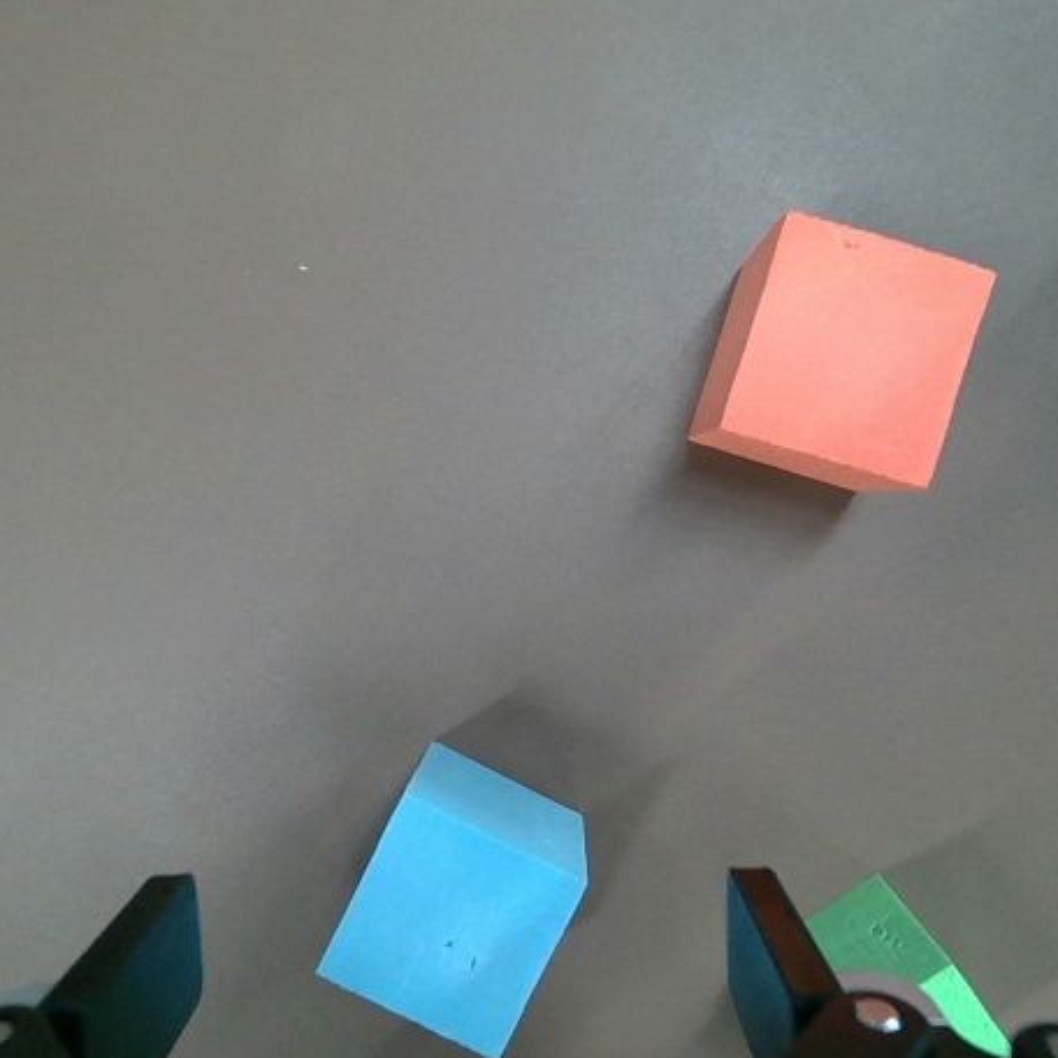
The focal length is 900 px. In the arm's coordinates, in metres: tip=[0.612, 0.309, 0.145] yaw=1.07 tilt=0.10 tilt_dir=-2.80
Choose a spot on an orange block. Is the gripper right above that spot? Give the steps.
Orange block: at (850, 325)
Going straight down, the gripper lands at: (520, 712)
Error right in the image ≈ 0.094 m
Error up in the image ≈ 0.119 m
Image right, in the arm's axes = (cos(yaw), sin(yaw)) = (cos(1.07), sin(1.07)) = (0.480, 0.877)
Image up, in the arm's axes = (-sin(yaw), cos(yaw)) = (-0.877, 0.480)
Move = error right * image right + error up * image up = 0.094 * (0.480, 0.877) + 0.119 * (-0.877, 0.480) = (-0.059, 0.140) m
New position = tip + move = (0.612, 0.309) + (-0.059, 0.140) = (0.553, 0.449) m
Length of the move = sqrt((-0.059)^2 + 0.140^2) = 0.152 m
Lined up (within 0.02 m)? 0.152 >= 0.02, so no
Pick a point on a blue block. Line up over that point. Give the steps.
Blue block: at (467, 894)
Going straight down, the gripper lands at: (520, 712)
Error right in the image ≈ -0.011 m
Error up in the image ≈ -0.040 m
Image right, in the arm's axes = (cos(yaw), sin(yaw)) = (cos(1.07), sin(1.07)) = (0.480, 0.877)
Image up, in the arm's axes = (-sin(yaw), cos(yaw)) = (-0.877, 0.480)
Move = error right * image right + error up * image up = -0.011 * (0.480, 0.877) + (-0.040) * (-0.877, 0.480) = (0.030, -0.029) m
New position = tip + move = (0.612, 0.309) + (0.030, -0.029) = (0.642, 0.280) m
Length of the move = sqrt(0.030^2 + (-0.029)^2) = 0.042 m
Already lined up (within 0.02 m)? 0.042 >= 0.02, so no
